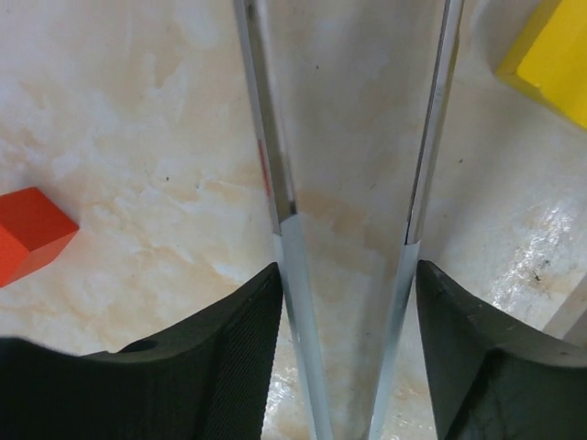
Taking max over x of the image's centre point and the yellow block at (573,64), which would be picked, the object or the centre?
The object.
Switching this landscape shot to portrait by rotating it 90 degrees to the right, is the orange block at (15,233) below or above the yellow block at (573,64)?
Above.
